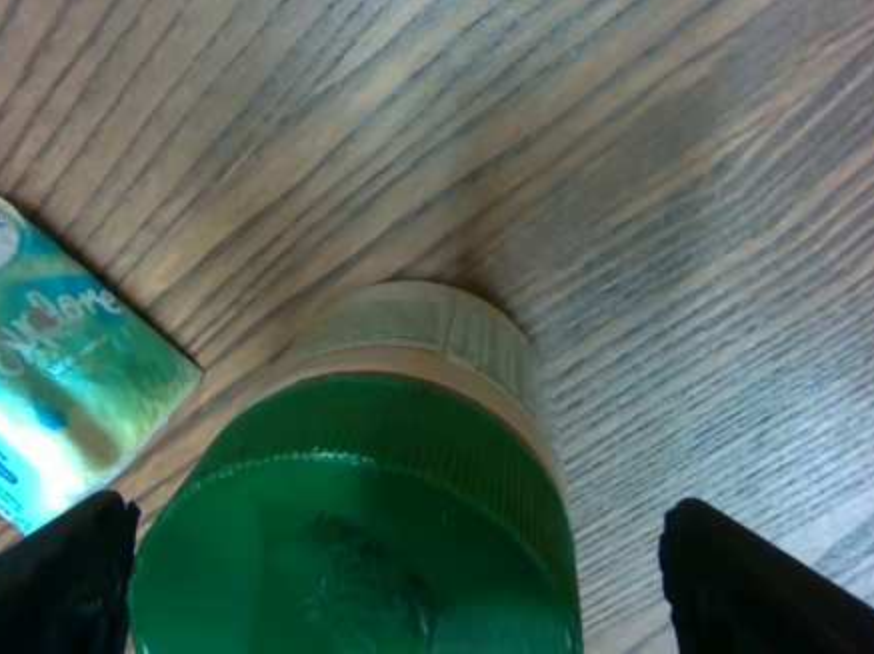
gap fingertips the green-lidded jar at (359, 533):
15 mm
